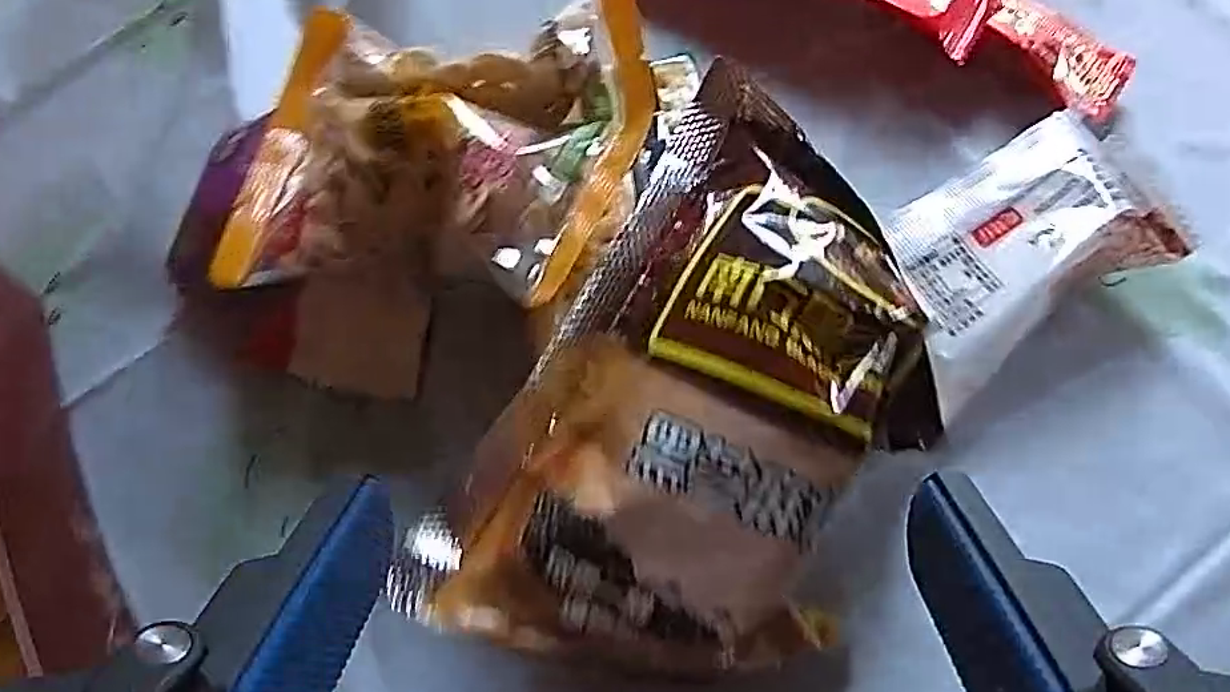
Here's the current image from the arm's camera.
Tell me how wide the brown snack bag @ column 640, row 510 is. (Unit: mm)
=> 55 mm or so.
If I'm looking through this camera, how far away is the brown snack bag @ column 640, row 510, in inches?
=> The brown snack bag @ column 640, row 510 sits about 4.7 in away.
